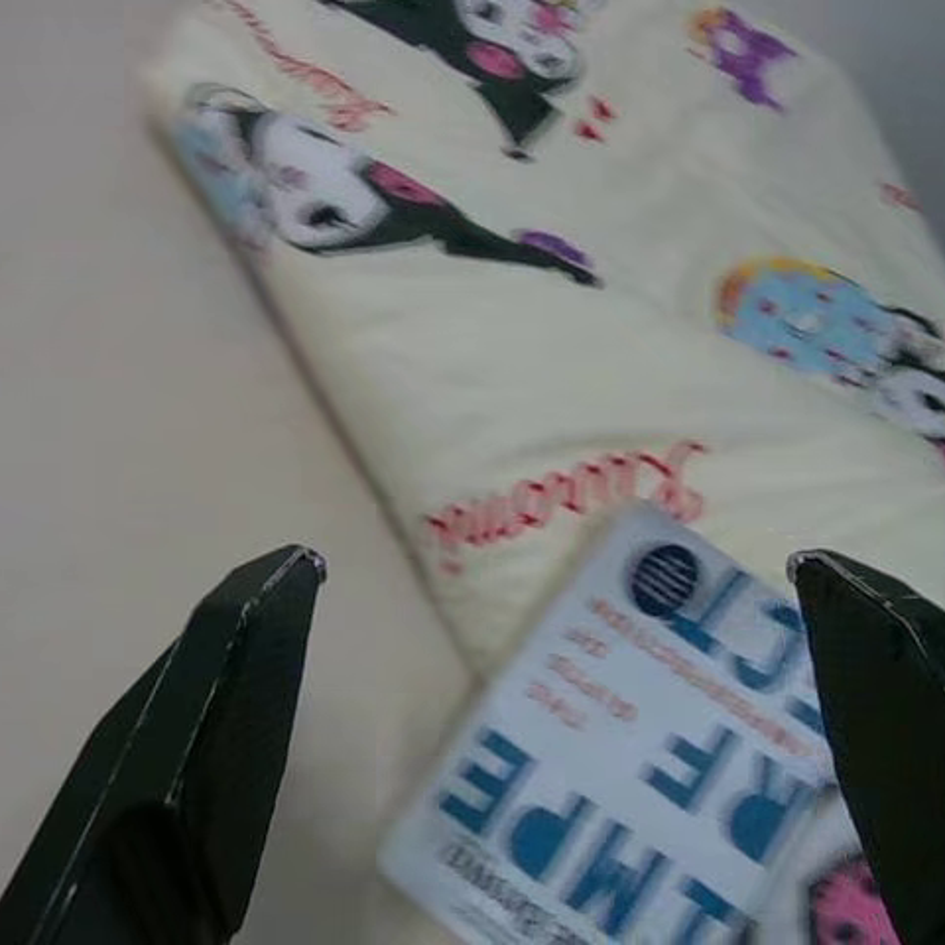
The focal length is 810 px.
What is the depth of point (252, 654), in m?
0.084
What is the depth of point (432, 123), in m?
0.579
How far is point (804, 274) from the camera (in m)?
0.622
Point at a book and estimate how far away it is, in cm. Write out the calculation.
Pixel: (640, 788)
Endpoints: (498, 676), (774, 875)
Apparent size = √((774 − 498)² + (875 − 676)²) = 340 px
Real size ≈ 13.9 cm
Distance from the camera = focal length × real size ÷ apparent size = 810 × 13.9 ÷ 340 = 33.1 cm
